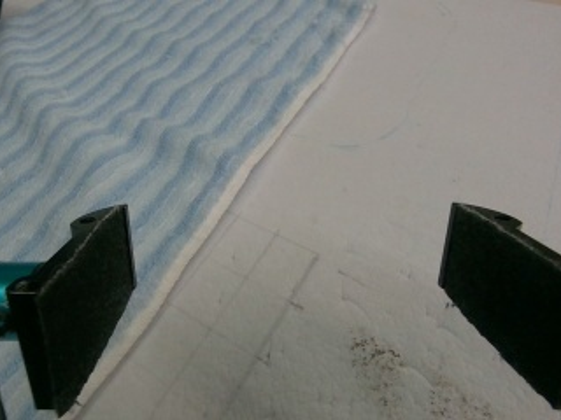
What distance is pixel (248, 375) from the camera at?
0.128 m
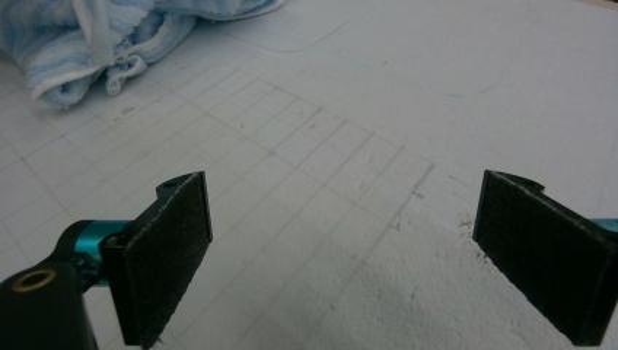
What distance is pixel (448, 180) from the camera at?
0.165 m
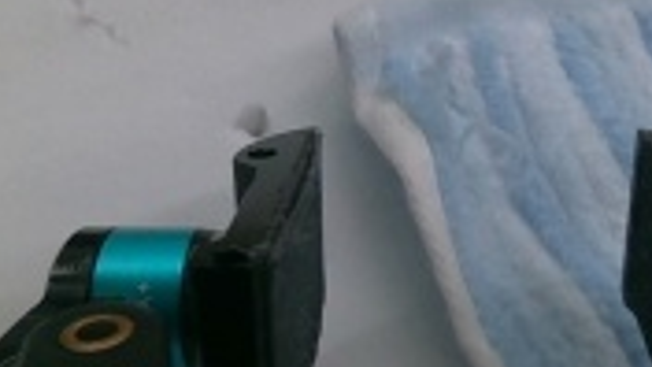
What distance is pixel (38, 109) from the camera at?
0.132 m
